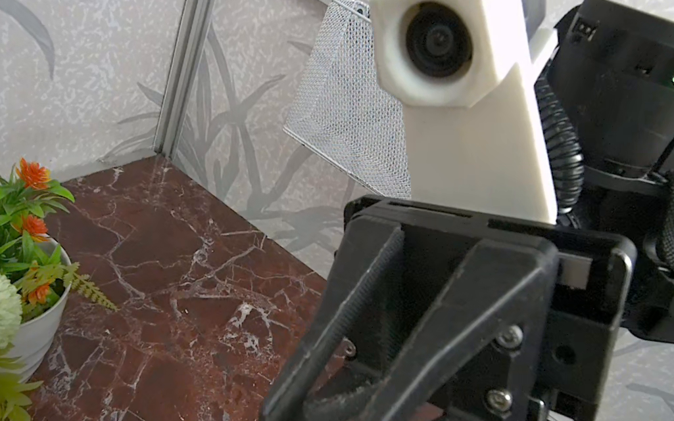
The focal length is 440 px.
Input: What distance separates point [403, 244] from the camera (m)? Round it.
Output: 0.16 m
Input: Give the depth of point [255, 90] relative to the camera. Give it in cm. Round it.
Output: 80 cm
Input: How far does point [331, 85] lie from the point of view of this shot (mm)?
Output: 677 mm
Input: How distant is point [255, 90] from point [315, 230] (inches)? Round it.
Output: 10 in
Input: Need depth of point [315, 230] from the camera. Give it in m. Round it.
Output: 0.83 m
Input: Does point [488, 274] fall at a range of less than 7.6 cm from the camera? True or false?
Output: False
